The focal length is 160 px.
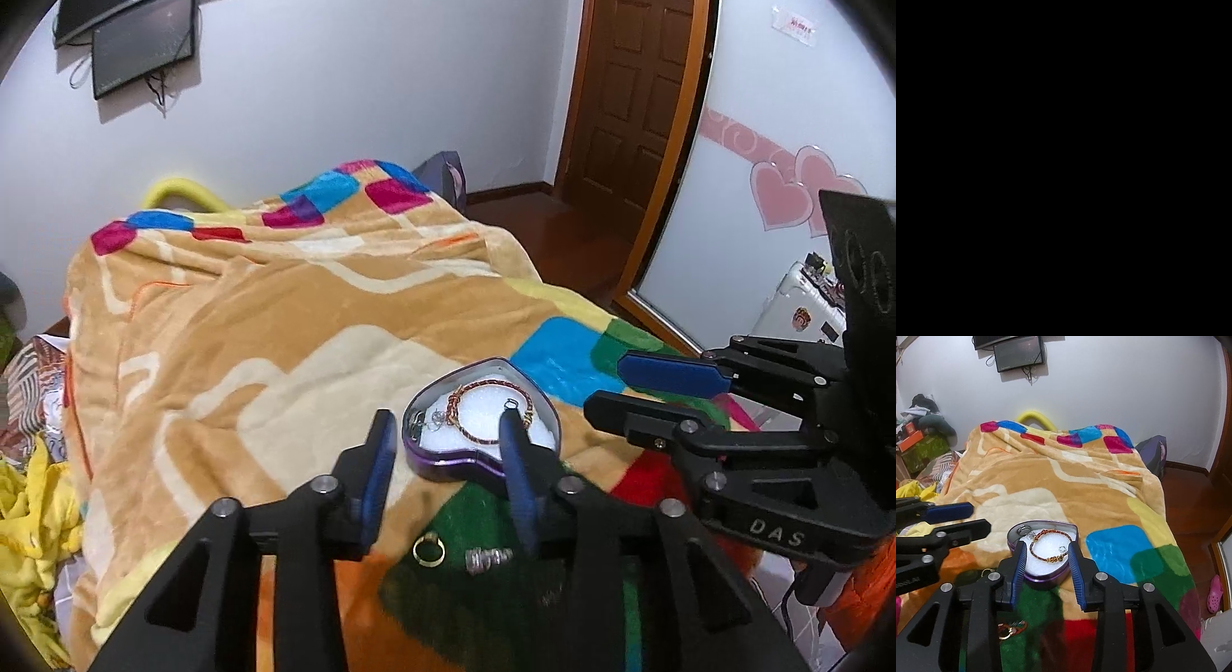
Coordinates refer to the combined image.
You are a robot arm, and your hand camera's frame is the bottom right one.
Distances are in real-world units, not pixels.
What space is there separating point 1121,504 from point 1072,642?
246mm

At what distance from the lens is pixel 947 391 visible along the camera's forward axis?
987 millimetres

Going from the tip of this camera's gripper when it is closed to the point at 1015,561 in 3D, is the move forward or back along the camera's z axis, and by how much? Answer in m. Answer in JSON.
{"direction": "back", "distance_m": 0.038}

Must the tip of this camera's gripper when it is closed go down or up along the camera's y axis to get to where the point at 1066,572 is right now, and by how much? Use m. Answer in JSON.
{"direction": "down", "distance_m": 0.046}

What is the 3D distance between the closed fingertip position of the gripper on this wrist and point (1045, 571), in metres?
0.055

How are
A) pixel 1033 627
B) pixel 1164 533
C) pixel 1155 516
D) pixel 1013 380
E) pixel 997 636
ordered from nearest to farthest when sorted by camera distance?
1. pixel 997 636
2. pixel 1033 627
3. pixel 1164 533
4. pixel 1155 516
5. pixel 1013 380

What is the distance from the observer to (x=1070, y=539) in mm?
223

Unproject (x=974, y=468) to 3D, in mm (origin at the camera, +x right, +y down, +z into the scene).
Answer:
(-321, -134, 504)

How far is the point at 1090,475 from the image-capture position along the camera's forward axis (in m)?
0.371

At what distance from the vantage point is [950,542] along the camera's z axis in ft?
0.303

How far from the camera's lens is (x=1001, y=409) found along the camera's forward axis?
120.0 cm

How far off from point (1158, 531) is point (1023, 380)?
142.0cm

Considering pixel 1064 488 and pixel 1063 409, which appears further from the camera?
pixel 1063 409

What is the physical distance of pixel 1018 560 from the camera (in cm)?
9.1

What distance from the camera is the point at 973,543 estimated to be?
0.226m

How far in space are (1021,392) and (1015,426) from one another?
73.3 cm

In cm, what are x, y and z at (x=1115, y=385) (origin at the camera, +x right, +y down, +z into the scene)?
(45.9, -97.3, 100.6)

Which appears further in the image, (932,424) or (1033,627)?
(932,424)

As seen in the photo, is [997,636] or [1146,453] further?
[1146,453]

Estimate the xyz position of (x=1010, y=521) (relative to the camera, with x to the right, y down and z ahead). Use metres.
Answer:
(-0.096, 0.032, 0.276)

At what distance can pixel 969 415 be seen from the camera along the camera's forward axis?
122.1 cm

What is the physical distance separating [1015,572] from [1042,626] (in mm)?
120

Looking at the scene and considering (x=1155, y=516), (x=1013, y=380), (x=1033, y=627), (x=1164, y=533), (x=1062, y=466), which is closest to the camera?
(x=1033, y=627)

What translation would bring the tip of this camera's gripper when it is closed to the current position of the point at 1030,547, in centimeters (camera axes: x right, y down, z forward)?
(-3.0, 1.9, 7.9)

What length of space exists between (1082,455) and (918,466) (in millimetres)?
1661

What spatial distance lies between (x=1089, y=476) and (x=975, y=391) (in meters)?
1.477

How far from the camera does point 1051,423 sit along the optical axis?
4.265 ft
